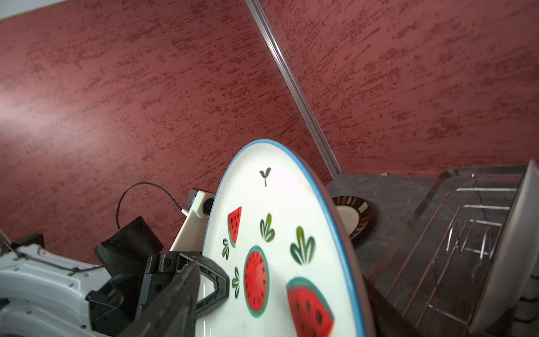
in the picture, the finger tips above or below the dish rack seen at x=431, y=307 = above
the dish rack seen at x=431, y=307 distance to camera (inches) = 10.6
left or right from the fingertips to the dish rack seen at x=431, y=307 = right
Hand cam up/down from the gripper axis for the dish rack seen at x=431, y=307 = down
